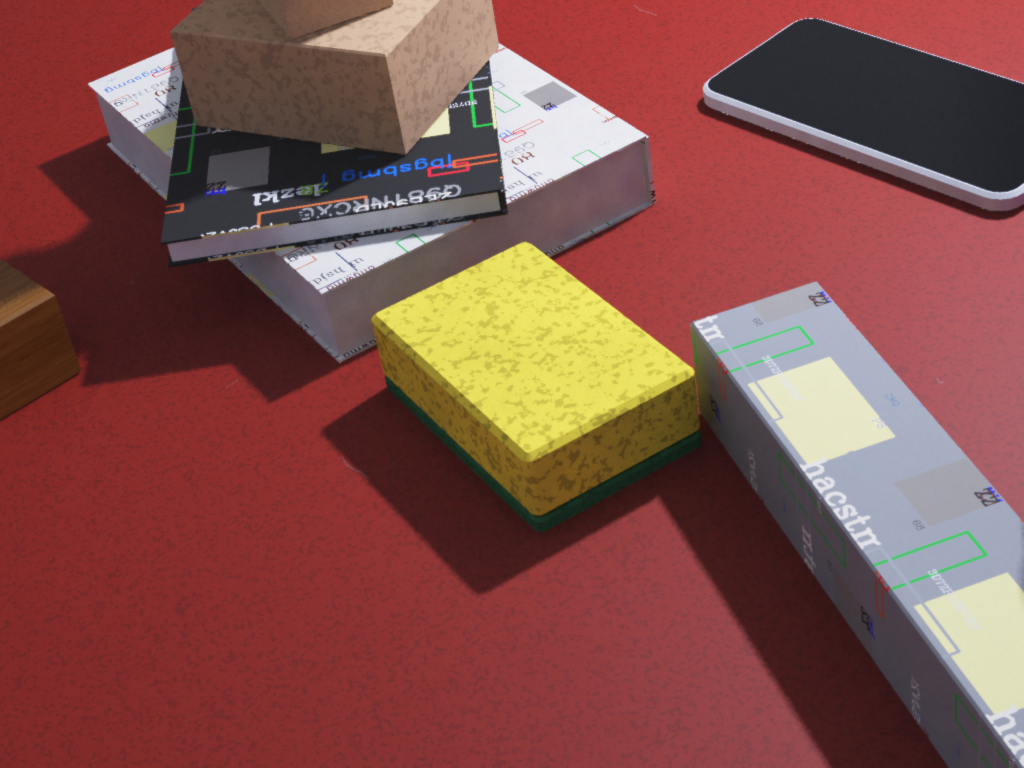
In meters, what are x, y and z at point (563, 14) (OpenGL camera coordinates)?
(0.023, 0.164, -0.863)

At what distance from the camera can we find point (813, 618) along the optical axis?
0.559 m

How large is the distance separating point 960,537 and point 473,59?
12.05 inches

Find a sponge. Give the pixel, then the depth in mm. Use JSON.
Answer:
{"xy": [538, 384], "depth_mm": 609}

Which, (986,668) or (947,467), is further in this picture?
(947,467)

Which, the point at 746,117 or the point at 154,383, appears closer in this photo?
the point at 154,383

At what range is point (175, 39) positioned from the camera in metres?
0.723

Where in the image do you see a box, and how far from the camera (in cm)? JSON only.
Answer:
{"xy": [333, 70], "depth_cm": 69.8}

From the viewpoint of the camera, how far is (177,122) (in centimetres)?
75.2

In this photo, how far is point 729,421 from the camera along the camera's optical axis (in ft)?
1.989

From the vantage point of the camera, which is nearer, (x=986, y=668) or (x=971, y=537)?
(x=986, y=668)

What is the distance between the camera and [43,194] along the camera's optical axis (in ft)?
2.642

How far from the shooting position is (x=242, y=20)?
0.718 m

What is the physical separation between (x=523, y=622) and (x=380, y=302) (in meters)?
0.158

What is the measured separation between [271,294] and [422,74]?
0.324 ft

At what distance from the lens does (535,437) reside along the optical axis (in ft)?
1.934

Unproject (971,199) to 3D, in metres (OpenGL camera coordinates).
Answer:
(0.166, 0.067, -0.703)

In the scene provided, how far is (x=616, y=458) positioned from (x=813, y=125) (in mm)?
206

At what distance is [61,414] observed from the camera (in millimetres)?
686
